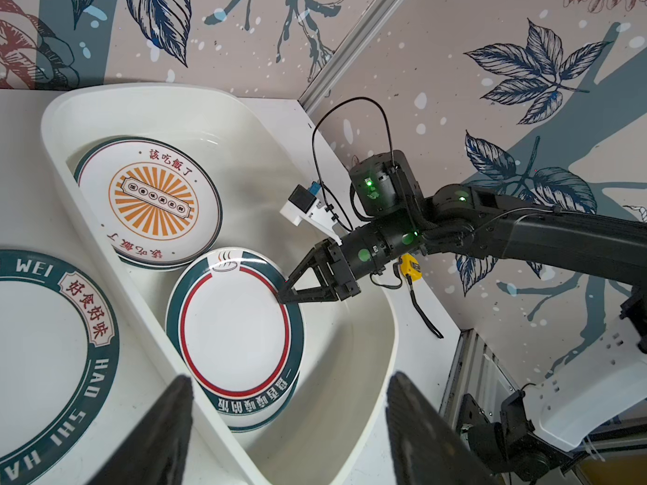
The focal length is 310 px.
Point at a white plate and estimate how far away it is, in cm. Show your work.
Pixel: (236, 335)
Endpoints: (195, 261), (287, 400)
Size in pixels = √((287 - 195)² + (400 - 261)²) = 167 px
True size ≈ 19.1 cm
Depth = focal length · true size / size in pixels = 310 · 19.1 / 167 = 35.5 cm
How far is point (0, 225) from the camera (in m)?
0.31
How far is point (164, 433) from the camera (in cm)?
7.4
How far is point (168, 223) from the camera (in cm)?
40.6
